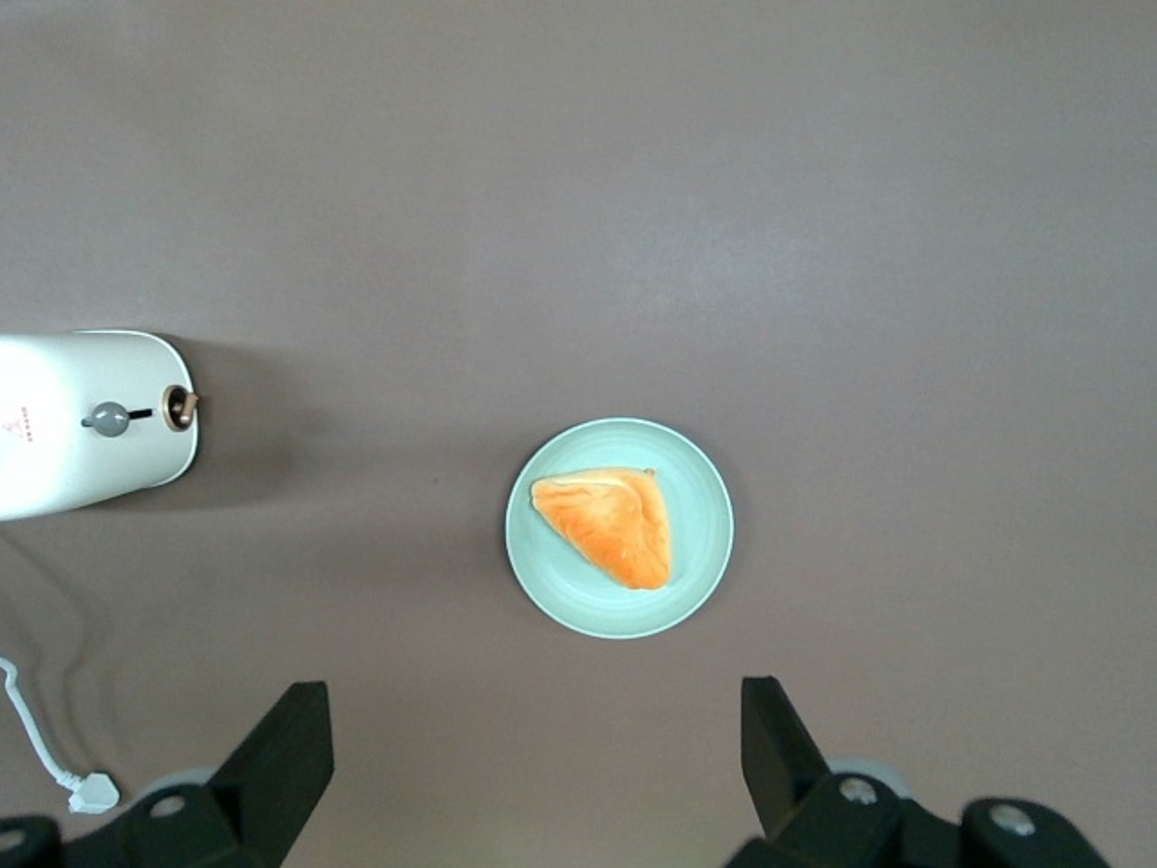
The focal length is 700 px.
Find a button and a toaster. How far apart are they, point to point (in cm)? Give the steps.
Button: pixel (112, 420), depth ≈ 47.9 cm
Toaster: pixel (82, 443), depth ≈ 47.5 cm
Gap in the image plane ≈ 2.5 cm
Depth gap = 47.9 − 47.5 = 0.4 cm
Distance = √(gap in the image plane² + depth gap²) = √(2.5² + 0.4²) = 2.5 cm
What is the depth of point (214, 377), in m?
0.619
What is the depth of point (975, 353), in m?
0.616
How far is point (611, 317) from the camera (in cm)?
61.2
